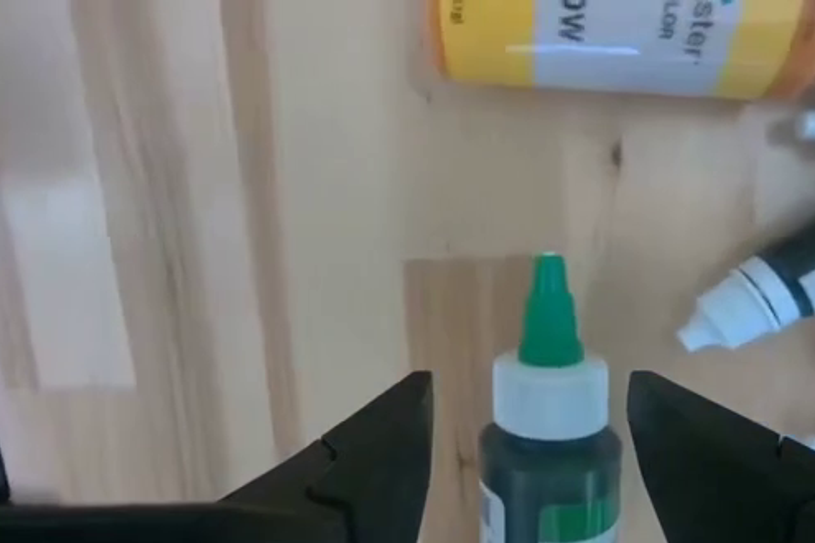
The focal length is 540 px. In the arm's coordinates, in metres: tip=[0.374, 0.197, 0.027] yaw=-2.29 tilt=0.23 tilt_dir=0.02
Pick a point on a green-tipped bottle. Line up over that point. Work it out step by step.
Green-tipped bottle: at (549, 436)
Going straight down, the gripper lands at: (533, 381)
Offset right in the image ≈ 0.003 m
Offset up in the image ≈ -0.012 m
Image right, in the arm's axes = (cos(yaw), sin(yaw)) = (cos(-2.29), sin(-2.29)) = (-0.659, -0.752)
Image up, in the arm's axes = (-sin(yaw), cos(yaw)) = (0.752, -0.659)
Move = offset right × image right + offset up × image up = 0.003 × (-0.659, -0.752) + (-0.012) × (0.752, -0.659) = (-0.011, 0.006) m
Target = tip + move = (0.374, 0.197) + (-0.011, 0.006) = (0.363, 0.203) m
Length of the move = √((-0.011)² + 0.006²) = 0.013 m
Lined up before the move (within 0.02 m)? 0.013 < 0.02, so yes
